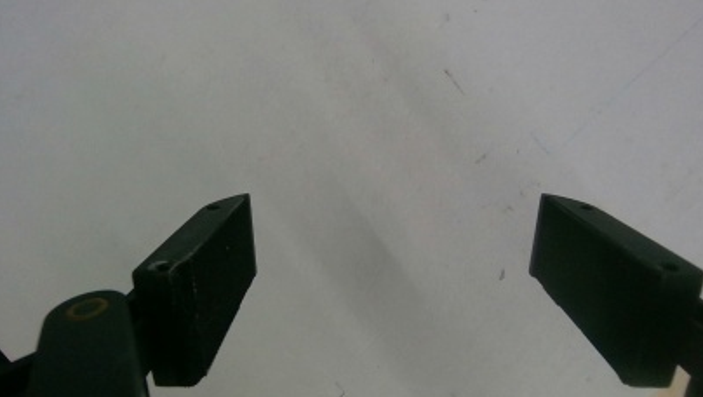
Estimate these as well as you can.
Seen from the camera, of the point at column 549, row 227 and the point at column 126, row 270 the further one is the point at column 126, row 270.
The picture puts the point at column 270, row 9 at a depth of 0.179 m.
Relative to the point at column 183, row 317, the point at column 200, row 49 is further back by 0.110 m.
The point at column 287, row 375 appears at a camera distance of 0.174 m.
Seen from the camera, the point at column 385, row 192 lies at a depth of 0.178 m.
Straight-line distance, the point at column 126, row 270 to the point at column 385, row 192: 0.123 m.
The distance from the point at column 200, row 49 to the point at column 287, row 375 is 0.156 m.
